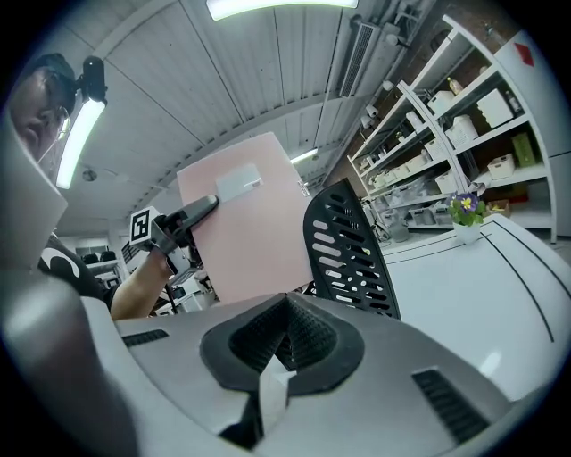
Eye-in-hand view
What depth would a depth sensor at the camera report for the file holder near <350, 246>? Answer: The distance from the camera to the file holder near <350, 246> is 21.0 centimeters.
From this vantage point, how far off is the folder near <244, 224>? Answer: Measured from the camera, the folder near <244, 224> is 24.1 centimeters away.
Which would the camera see as farther away: pixel <219, 172> or pixel <343, 126>? Answer: Of pixel <219, 172> and pixel <343, 126>, the one sitting further away is pixel <343, 126>.
Say whether pixel <275, 221> sits closer to the lens than pixel <292, 116> does. Answer: yes
